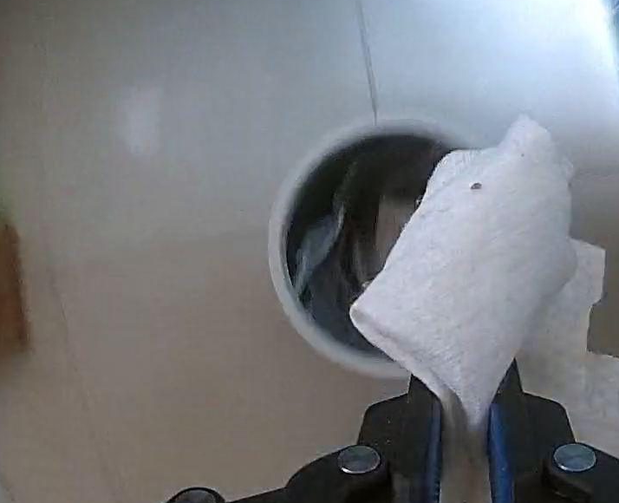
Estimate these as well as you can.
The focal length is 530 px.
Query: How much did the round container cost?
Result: The photo can't show what the container cost.
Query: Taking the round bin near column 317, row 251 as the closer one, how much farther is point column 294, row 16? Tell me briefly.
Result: Something like 230 millimeters.
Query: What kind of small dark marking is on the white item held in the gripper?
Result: Spot
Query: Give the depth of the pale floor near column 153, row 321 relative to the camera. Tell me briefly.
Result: About 819 millimeters from the camera.
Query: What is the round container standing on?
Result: Floor
